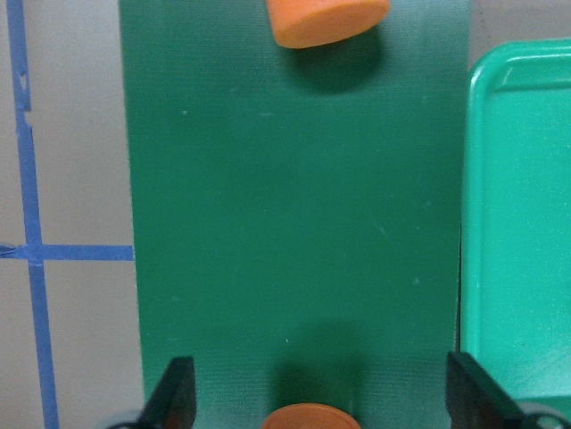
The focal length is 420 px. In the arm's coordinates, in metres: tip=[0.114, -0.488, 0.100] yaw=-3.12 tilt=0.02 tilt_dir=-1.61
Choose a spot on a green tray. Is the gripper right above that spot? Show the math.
Green tray: pixel (516, 216)
Spot straight below the gripper: (312, 328)
Error right in the image ≈ 0.130 m
Error up in the image ≈ 0.044 m
Image right, in the arm's axes = (cos(yaw), sin(yaw)) = (cos(-3.12), sin(-3.12)) = (-1.000, -0.022)
Image up, in the arm's axes = (-sin(yaw), cos(yaw)) = (0.022, -1.000)
Move = error right × image right + error up × image up = 0.130 × (-1.000, -0.022) + 0.044 × (0.022, -1.000) = (-0.129, -0.047) m
New position = tip + move = (0.114, -0.488) + (-0.129, -0.047) = (-0.015, -0.535) m
Distance to move = √((-0.129)² + (-0.047)²) = 0.137 m
Lined up (within 0.02 m)? 0.137 ≥ 0.02, so no
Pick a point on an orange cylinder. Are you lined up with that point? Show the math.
Orange cylinder: pixel (302, 22)
Spot straight below the gripper: (312, 328)
Error right in the image ≈ -0.004 m
Error up in the image ≈ 0.130 m
Image right, in the arm's axes = (cos(yaw), sin(yaw)) = (cos(-3.12), sin(-3.12)) = (-1.000, -0.022)
Image up, in the arm's axes = (-sin(yaw), cos(yaw)) = (0.022, -1.000)
Move = error right × image right + error up × image up = -0.004 × (-1.000, -0.022) + 0.130 × (0.022, -1.000) = (0.007, -0.130) m
New position = tip + move = (0.114, -0.488) + (0.007, -0.130) = (0.121, -0.618) m
Distance to move = √(0.007² + (-0.130)²) = 0.130 m
Lined up (within 0.02 m)? 0.130 ≥ 0.02, so no
